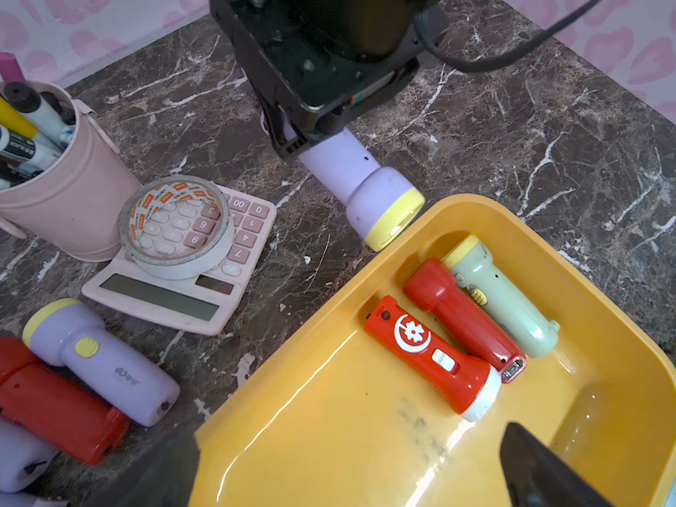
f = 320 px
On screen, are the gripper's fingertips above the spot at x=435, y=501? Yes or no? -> yes
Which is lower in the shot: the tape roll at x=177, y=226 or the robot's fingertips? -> the robot's fingertips
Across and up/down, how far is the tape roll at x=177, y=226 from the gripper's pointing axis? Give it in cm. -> 16.4 cm left / 2.3 cm down
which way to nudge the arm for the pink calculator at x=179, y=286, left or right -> left
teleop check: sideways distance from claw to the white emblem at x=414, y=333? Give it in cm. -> 5.6 cm right
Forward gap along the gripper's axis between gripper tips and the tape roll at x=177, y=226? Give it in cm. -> 22.1 cm
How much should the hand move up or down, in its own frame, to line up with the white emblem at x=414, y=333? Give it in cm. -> 8.9 cm down
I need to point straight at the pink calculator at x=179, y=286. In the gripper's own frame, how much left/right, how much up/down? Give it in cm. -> 14.8 cm left / 5.8 cm down
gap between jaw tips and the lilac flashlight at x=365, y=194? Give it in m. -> 0.133 m
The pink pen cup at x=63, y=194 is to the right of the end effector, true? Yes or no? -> no
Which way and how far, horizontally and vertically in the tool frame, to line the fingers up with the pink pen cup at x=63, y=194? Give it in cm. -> 20.6 cm left / 2.4 cm up
